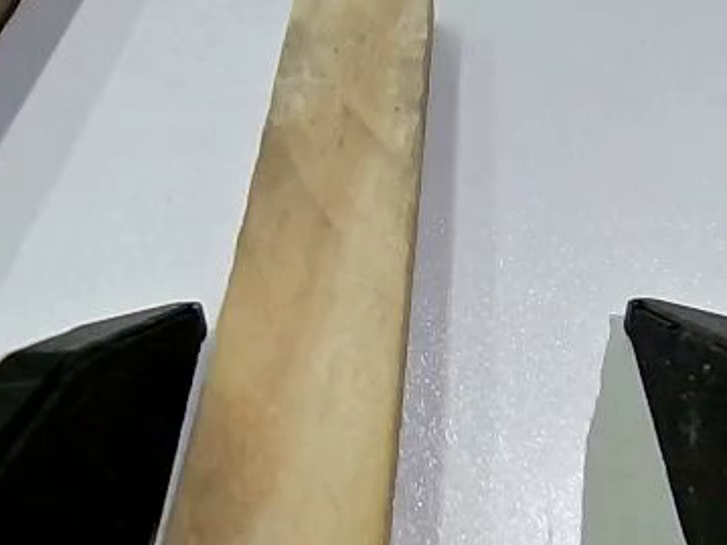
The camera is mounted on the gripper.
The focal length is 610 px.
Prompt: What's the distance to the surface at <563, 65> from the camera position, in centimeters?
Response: 13.3 centimeters

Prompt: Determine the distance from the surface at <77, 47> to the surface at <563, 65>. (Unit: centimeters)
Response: 11.5 centimeters

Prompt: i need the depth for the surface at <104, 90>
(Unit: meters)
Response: 0.147 meters

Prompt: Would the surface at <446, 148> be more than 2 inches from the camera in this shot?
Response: yep

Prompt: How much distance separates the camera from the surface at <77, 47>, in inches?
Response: 6.1 inches

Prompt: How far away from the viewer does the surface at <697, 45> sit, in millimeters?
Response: 131 millimeters

